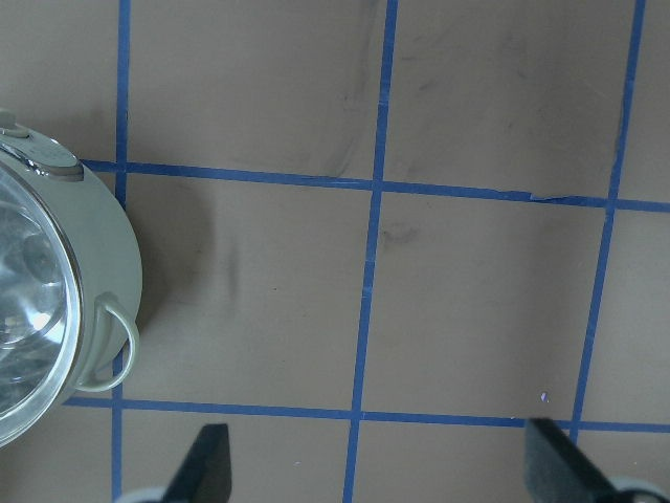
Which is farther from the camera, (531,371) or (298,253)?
(531,371)

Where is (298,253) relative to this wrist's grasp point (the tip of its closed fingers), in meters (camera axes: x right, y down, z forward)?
(-0.053, -0.055, 0.318)

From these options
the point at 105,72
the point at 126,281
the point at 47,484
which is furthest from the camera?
the point at 47,484

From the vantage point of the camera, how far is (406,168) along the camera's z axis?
1.540ft

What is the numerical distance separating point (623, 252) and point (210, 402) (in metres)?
0.450

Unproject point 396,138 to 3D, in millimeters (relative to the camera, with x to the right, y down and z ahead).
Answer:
(53, -105, 465)

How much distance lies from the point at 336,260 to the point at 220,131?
166 millimetres

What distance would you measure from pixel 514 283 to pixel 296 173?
9.68 inches

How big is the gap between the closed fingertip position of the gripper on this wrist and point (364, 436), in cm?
37.8

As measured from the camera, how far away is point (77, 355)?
343mm

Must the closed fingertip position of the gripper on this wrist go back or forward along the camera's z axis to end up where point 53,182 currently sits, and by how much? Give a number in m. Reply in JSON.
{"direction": "forward", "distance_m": 0.192}

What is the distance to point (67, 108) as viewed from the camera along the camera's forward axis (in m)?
0.446

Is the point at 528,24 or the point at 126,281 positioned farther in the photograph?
the point at 528,24

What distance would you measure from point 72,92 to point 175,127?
0.097 meters

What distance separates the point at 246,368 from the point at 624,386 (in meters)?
0.401

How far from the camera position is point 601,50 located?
0.461 meters

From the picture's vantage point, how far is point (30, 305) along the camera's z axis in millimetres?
432

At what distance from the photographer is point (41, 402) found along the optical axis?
0.348 m

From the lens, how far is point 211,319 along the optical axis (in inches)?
19.04

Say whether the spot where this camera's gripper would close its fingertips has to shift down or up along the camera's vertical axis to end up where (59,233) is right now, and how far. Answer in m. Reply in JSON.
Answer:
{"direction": "up", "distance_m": 0.070}

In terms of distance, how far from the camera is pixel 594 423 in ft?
1.712

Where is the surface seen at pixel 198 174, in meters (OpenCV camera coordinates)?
(-0.136, -0.070, 0.461)

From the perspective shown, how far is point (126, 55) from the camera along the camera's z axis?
1.448 feet

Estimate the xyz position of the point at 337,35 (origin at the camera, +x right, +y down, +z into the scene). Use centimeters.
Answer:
(-0.3, -19.7, 44.7)

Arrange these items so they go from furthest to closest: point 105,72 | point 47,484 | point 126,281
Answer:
point 47,484, point 105,72, point 126,281

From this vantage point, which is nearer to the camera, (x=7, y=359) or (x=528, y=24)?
(x=7, y=359)

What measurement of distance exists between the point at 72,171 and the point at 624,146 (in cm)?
50.2
